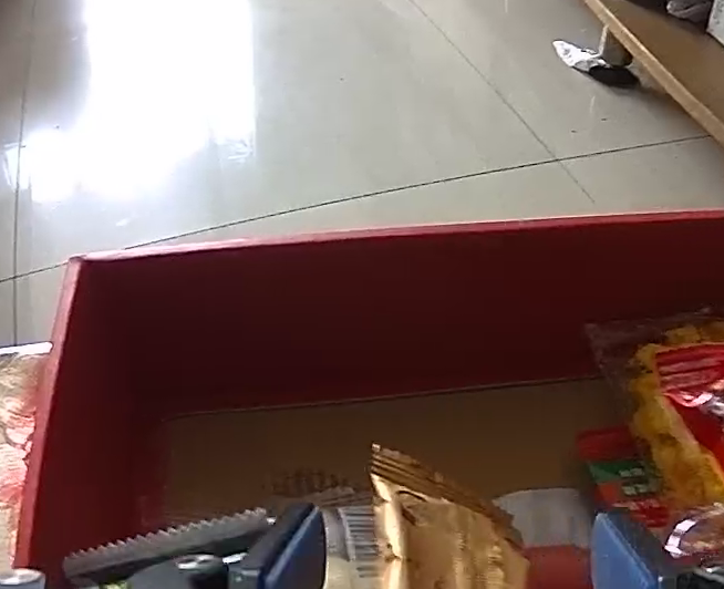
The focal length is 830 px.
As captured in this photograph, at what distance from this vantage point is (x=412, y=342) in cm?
27.2

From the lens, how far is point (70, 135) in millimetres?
947

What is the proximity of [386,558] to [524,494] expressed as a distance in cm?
6.7

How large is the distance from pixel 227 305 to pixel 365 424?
63 millimetres

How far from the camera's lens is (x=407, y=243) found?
0.819ft

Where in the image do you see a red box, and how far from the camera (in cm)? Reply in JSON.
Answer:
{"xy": [341, 327], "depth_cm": 26.6}

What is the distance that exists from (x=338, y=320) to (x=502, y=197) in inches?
23.80

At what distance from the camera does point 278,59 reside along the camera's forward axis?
3.528 ft

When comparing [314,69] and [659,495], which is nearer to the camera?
[659,495]

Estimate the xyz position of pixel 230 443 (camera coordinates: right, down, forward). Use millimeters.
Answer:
(-45, 50, 273)

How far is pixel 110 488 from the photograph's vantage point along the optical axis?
0.765 feet

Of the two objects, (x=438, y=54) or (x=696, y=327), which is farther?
(x=438, y=54)

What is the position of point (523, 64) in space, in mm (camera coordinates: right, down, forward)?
(211, -310, 1058)

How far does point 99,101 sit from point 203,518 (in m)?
0.864

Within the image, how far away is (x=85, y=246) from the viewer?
79.5cm

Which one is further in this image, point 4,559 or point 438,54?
point 438,54

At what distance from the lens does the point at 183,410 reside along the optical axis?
0.279 metres

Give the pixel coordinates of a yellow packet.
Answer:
(662, 404)

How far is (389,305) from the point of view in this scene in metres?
0.263
